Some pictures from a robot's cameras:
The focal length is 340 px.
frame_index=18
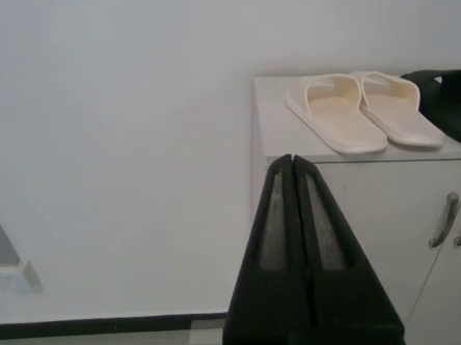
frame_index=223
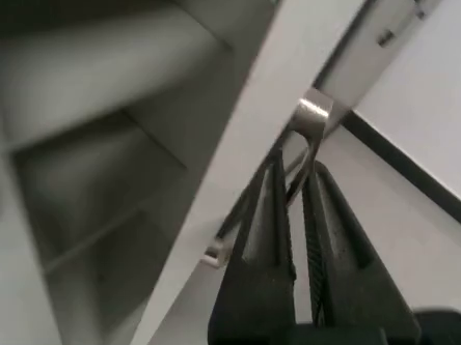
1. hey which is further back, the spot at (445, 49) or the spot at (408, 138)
spot at (408, 138)
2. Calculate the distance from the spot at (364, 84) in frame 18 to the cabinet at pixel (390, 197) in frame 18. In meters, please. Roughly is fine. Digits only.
0.14
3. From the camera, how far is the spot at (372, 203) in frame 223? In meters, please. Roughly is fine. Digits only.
1.04
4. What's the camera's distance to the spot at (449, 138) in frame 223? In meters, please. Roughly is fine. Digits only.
1.08
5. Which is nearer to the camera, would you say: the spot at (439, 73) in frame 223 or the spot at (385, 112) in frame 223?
spot at (439, 73) in frame 223
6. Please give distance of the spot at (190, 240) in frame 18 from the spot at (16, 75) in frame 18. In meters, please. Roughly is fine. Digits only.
0.41
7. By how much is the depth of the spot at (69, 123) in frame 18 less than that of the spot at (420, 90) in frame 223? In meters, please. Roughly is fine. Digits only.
0.51
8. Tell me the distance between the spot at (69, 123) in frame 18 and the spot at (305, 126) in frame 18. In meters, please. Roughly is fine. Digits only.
0.39
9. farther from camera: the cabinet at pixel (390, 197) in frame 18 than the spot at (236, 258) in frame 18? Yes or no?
no
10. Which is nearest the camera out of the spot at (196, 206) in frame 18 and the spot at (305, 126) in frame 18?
spot at (305, 126) in frame 18
